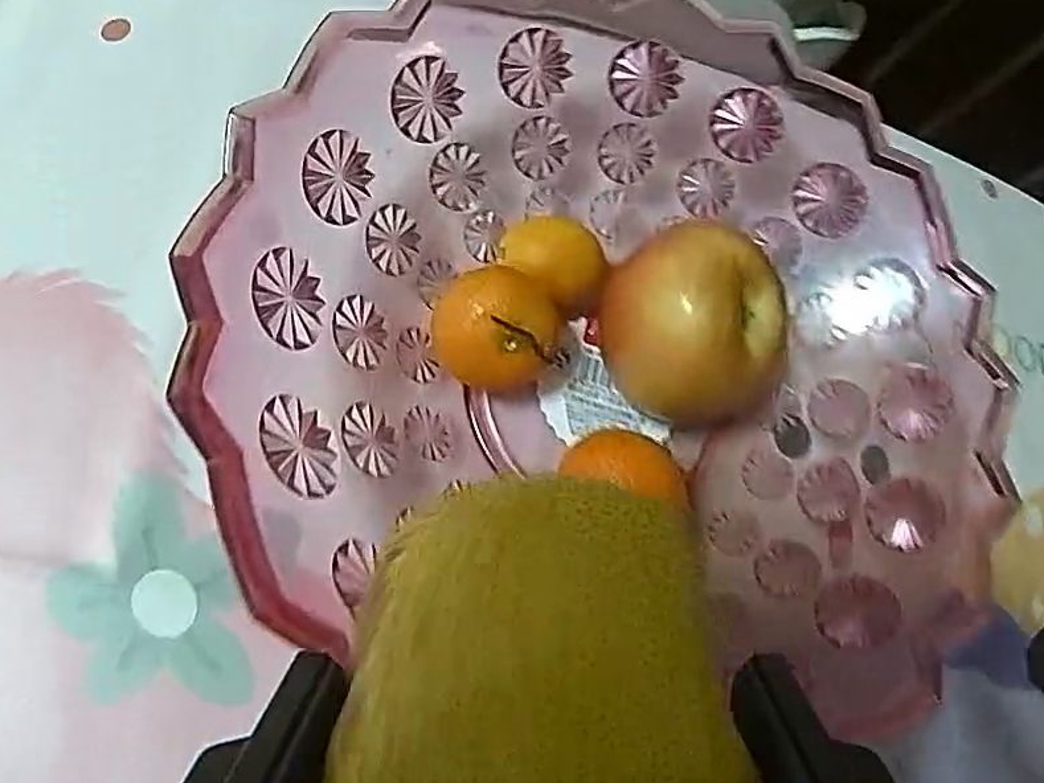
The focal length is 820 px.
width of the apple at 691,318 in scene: 6 centimeters.
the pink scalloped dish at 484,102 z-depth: 26 centimeters.
